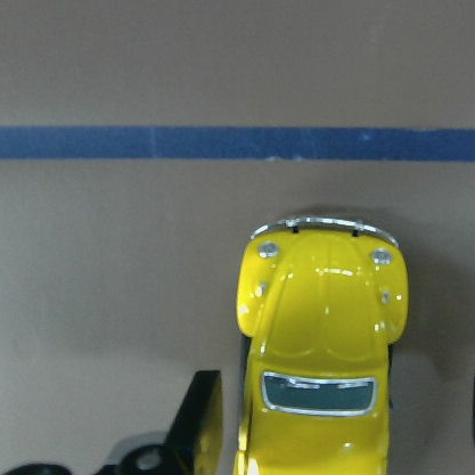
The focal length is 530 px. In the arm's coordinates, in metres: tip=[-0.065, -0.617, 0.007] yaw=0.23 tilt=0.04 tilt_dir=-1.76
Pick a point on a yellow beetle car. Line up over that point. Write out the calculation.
Yellow beetle car: at (322, 280)
Spot straight below the gripper: (345, 392)
Offset right in the picture ≈ -0.007 m
Offset up in the picture ≈ 0.041 m
Picture right, in the arm's axes = (cos(yaw), sin(yaw)) = (cos(0.23), sin(0.23)) = (0.974, 0.228)
Picture up, in the arm's axes = (-sin(yaw), cos(yaw)) = (-0.228, 0.974)
Move = offset right × picture right + offset up × picture up = -0.007 × (0.974, 0.228) + 0.041 × (-0.228, 0.974) = (-0.016, 0.038) m
Goal = tip + move = (-0.065, -0.617) + (-0.016, 0.038) = (-0.081, -0.579) m
Distance to move = √((-0.016)² + 0.038²) = 0.041 m
Lined up before moving (within 0.02 m)? 0.041 ≥ 0.02, so no
